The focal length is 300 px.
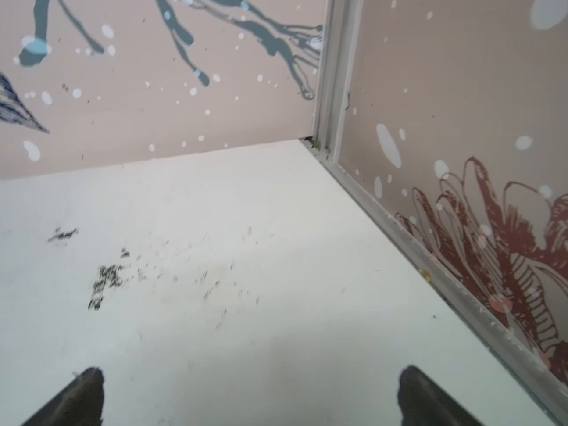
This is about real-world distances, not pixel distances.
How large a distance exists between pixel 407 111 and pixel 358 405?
29.4 centimetres

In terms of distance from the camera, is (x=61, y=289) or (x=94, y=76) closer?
(x=61, y=289)

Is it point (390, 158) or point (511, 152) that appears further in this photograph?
point (390, 158)

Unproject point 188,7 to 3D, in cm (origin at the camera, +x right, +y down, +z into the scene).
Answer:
(-12.7, -25.3, 37.9)

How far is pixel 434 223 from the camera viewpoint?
1.171 ft

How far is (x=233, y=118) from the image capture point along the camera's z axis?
0.480m

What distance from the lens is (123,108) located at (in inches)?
16.15

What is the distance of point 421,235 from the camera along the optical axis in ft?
1.253

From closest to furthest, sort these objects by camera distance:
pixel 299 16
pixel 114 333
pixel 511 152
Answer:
1. pixel 114 333
2. pixel 511 152
3. pixel 299 16

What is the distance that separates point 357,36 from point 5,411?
1.699 ft

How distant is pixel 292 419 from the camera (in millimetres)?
188

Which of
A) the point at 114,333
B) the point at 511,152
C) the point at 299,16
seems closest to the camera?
the point at 114,333

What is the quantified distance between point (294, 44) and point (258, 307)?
37.4cm

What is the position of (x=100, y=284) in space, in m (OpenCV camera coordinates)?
(-0.167, 0.061, 0.250)

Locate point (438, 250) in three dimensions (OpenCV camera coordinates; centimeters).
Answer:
(17.4, 4.0, 36.1)

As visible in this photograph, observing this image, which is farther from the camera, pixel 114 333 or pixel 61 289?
pixel 61 289

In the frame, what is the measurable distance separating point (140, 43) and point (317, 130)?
0.305 metres

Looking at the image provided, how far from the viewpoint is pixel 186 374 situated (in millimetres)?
202

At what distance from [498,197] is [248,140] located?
353 millimetres

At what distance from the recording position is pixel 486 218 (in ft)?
0.973

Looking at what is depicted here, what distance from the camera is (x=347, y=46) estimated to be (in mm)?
446

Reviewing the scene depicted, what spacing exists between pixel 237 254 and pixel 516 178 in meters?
0.245

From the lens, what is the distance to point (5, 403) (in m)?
0.172
